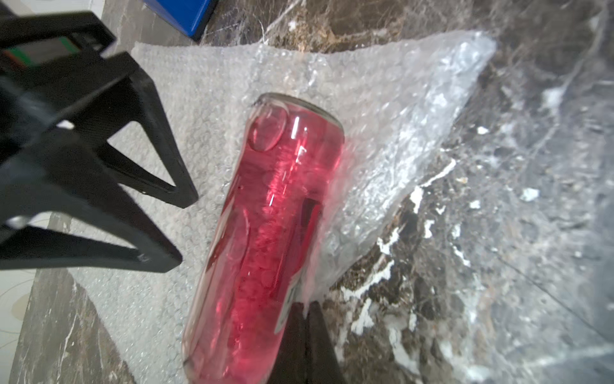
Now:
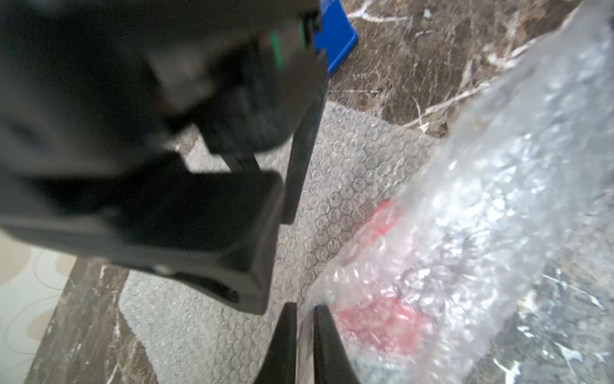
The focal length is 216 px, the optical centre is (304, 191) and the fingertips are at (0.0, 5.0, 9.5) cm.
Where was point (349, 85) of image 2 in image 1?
[219, 24]
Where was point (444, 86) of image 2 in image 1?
[278, 4]
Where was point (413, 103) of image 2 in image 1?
[259, 26]
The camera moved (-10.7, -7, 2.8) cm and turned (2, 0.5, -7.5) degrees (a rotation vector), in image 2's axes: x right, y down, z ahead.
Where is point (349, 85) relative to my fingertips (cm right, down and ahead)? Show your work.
In image 1: (219, 24)
Lens distortion: small
With the camera's turn undone = (219, 24) rotated by (-2, -0.5, 7.5) degrees = (241, 26)
Parallax in x = 241 - 349 = -108 px
Pixels from centre = 241 - 304 = -63 px
Depth = (focal length * move right - pixels from centre * move ahead) / parallax = (216 * (-10.7) - (-63) * 2.8) / (-108) = (-2311.2 - (-176.4)) / (-108) = -2134.8 / (-108) = 19.8 cm
Right of the camera: about 4.1 cm
Down from the camera: about -9.1 cm
From the fingertips = (right, down, depth) - fingertips = (4.1, -9.1, 19.8) - (0.0, 5.0, 9.5) = (4.1, -14.1, 10.3) cm
Between the fingers? no
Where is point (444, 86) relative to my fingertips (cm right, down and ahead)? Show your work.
In image 1: (278, 4)
Lens distortion: small
With the camera's turn undone = (278, 4) rotated by (-2, -0.5, 7.5) degrees = (300, 15)
Parallax in x = 300 - 444 = -144 px
Pixels from centre = 300 - 304 = -4 px
Depth = (focal length * move right - pixels from centre * move ahead) / parallax = (216 * (-10.7) - (-4) * 2.8) / (-144) = (-2311.2 - (-11.2)) / (-144) = -2300 / (-144) = 16.0 cm
Right of the camera: about 10.4 cm
Down from the camera: about -7.3 cm
From the fingertips = (right, down, depth) - fingertips = (10.4, -7.3, 16.0) - (0.0, 5.0, 9.5) = (10.4, -12.3, 6.5) cm
Between the fingers? no
